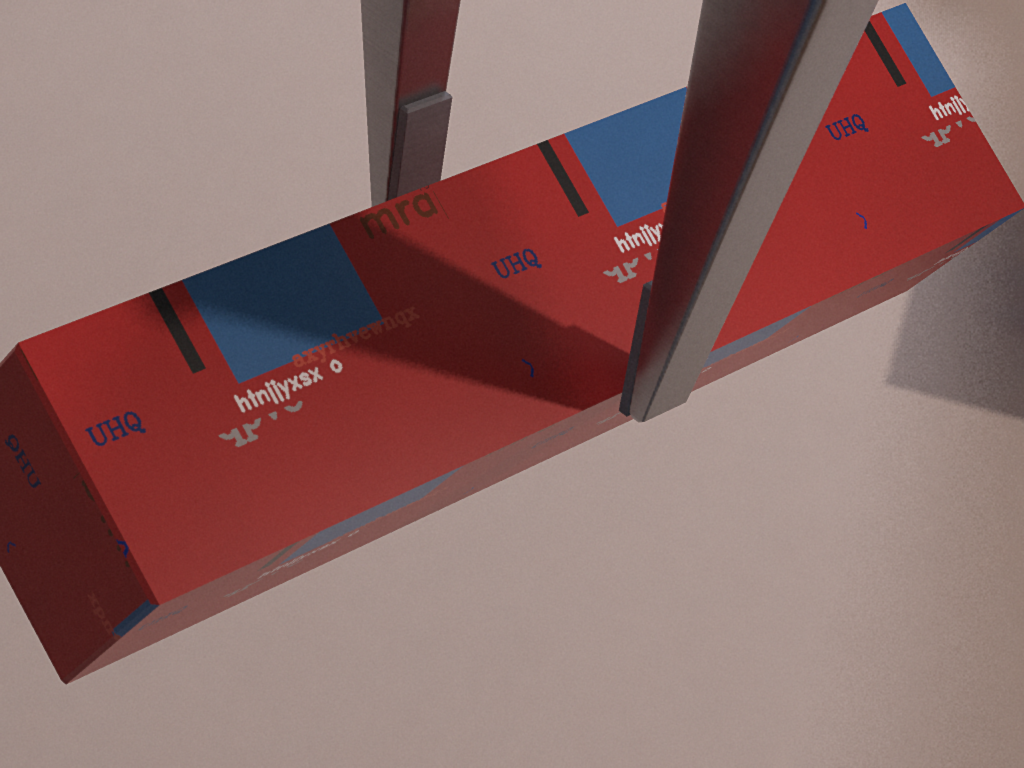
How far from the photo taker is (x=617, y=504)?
2.532 ft

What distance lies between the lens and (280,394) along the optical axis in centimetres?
46.8

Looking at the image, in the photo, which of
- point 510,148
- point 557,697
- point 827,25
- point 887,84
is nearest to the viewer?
point 827,25

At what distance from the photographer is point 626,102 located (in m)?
0.82

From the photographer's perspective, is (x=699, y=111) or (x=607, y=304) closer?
(x=699, y=111)

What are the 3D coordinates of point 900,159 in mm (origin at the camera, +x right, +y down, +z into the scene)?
(70, -40, 552)

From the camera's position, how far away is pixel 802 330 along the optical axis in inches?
22.00

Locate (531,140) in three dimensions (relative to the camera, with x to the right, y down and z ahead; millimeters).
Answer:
(5, -65, 818)

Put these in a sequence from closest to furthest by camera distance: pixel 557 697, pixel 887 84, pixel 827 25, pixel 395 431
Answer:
1. pixel 827 25
2. pixel 395 431
3. pixel 887 84
4. pixel 557 697

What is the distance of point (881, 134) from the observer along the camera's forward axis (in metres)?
0.55

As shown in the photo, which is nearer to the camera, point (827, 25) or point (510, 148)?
point (827, 25)

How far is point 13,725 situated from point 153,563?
31.6 cm

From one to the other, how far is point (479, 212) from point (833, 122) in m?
0.08

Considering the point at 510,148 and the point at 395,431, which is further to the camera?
the point at 510,148

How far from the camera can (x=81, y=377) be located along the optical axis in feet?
1.49

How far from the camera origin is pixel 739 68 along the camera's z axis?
451 millimetres

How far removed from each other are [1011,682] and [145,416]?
35.0 centimetres

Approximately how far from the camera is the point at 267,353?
0.47 metres

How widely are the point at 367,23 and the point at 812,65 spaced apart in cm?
9.9

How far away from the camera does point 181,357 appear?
0.46 m

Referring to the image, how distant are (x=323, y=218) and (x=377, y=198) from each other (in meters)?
0.28

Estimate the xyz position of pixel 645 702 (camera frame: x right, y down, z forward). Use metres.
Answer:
(0.033, 0.078, 0.749)
